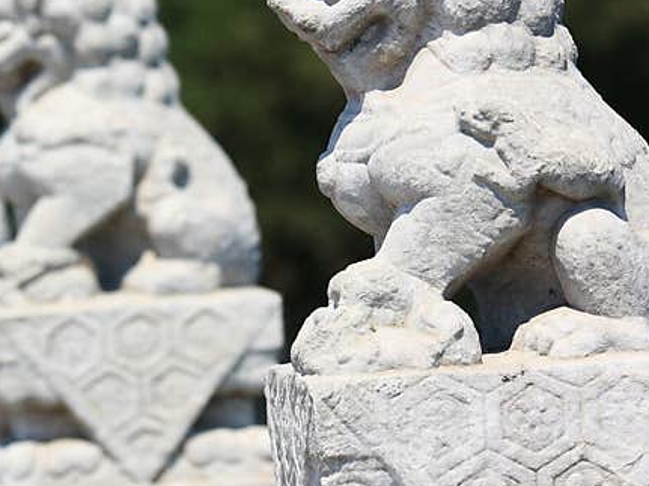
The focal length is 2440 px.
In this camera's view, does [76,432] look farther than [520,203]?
Yes

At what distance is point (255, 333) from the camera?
5790mm

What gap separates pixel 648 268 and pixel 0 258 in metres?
2.34

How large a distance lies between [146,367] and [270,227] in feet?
35.4

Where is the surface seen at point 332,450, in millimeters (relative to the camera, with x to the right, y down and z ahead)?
(11, 304, 3575)

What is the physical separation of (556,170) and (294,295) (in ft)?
42.4

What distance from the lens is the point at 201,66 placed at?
17148 mm

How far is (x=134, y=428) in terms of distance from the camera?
5.75 m

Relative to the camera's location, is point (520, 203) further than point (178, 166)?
No

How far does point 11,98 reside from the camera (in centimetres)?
621

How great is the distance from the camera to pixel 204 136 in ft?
19.8

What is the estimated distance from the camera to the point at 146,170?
19.3 ft

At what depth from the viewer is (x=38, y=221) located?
18.9 feet

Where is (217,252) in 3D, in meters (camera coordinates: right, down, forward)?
(-0.26, 0.02, 5.84)

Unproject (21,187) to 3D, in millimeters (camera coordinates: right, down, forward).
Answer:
(-735, -136, 5905)

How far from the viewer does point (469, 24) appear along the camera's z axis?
385 cm

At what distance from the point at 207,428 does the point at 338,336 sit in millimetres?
2245

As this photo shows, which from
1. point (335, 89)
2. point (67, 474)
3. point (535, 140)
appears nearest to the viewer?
point (535, 140)

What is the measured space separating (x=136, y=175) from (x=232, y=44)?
36.8 ft

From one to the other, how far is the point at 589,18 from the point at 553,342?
14.2 meters

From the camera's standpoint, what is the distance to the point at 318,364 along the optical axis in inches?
144

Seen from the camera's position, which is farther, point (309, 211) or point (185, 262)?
point (309, 211)

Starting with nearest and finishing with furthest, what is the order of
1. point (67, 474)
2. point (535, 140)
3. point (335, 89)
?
point (535, 140) < point (67, 474) < point (335, 89)
